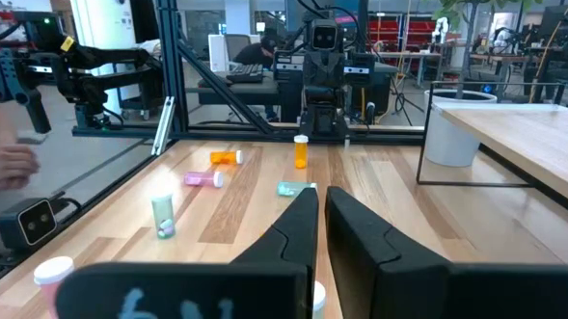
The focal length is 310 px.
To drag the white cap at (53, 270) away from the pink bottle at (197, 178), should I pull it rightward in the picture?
no
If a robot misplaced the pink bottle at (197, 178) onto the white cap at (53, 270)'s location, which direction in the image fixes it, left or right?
right
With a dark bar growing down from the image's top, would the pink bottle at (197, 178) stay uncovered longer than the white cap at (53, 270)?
no
